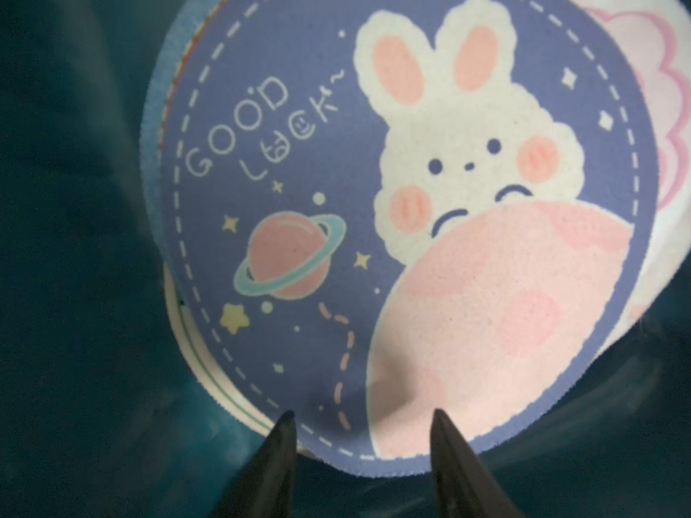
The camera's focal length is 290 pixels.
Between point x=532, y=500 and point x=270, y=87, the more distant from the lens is point x=532, y=500.
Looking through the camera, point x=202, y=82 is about 98 mm away.
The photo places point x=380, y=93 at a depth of 98 mm.
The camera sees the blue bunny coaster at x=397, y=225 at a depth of 102 mm.
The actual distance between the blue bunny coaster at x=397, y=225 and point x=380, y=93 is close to 42 mm.
